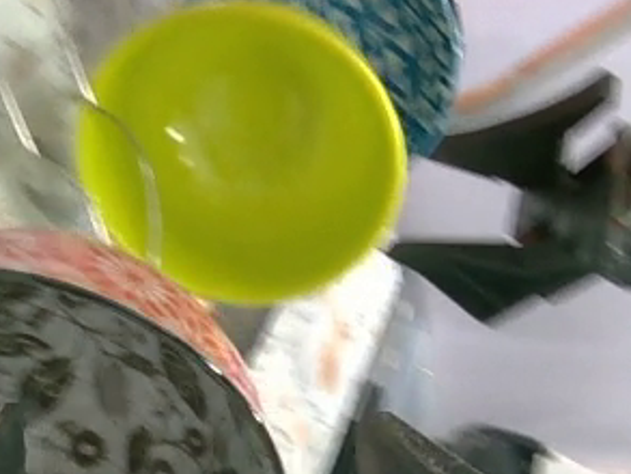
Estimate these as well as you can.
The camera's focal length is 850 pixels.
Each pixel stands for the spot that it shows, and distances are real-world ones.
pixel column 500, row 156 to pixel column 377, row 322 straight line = 0.301 metres
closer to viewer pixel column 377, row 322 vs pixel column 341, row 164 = pixel column 341, row 164
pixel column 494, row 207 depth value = 0.879 metres
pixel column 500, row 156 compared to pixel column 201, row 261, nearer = pixel column 201, row 261
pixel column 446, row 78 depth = 0.354 metres
